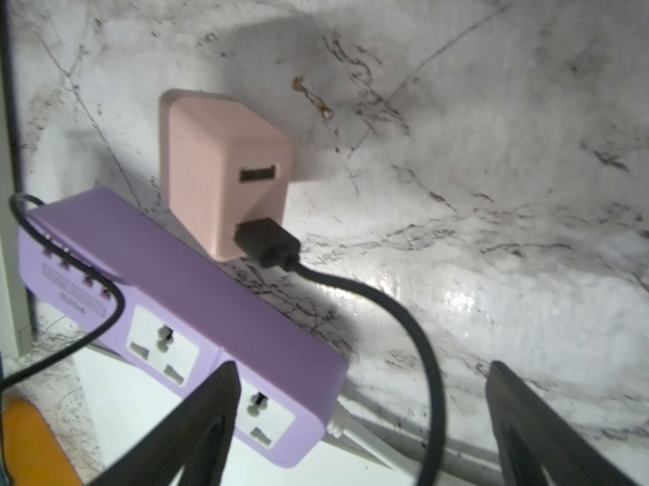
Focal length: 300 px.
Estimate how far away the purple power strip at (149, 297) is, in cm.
12.5
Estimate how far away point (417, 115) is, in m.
0.11
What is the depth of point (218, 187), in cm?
9.2
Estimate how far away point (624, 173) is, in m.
0.10
